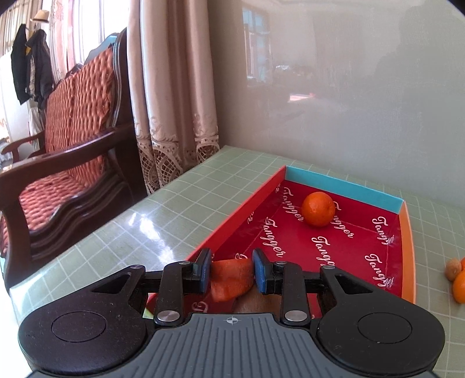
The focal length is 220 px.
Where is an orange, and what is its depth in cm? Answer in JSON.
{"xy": [317, 208], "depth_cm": 23.3}
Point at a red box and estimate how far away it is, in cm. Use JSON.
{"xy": [407, 241], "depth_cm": 15.4}
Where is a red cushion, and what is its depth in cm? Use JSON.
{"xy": [58, 185], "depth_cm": 74.5}
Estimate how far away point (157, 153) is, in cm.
48.2
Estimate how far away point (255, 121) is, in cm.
48.9
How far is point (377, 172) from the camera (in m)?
0.374
